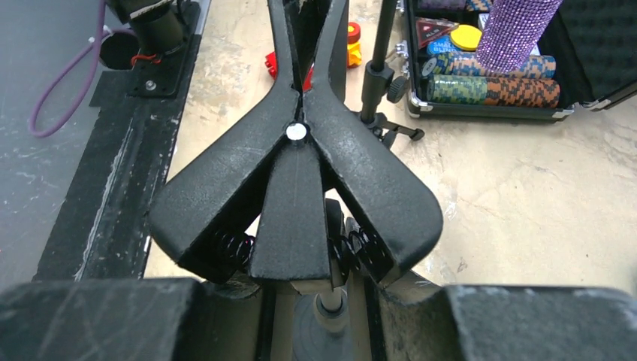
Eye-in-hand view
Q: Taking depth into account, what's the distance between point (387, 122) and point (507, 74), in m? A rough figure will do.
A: About 0.21 m
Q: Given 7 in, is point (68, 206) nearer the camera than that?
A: No
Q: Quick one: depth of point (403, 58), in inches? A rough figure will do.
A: About 18 in
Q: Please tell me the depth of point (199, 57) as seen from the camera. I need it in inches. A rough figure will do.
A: About 19 in
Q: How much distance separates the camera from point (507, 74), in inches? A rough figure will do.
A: About 17 in
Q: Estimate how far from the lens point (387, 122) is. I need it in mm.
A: About 351 mm
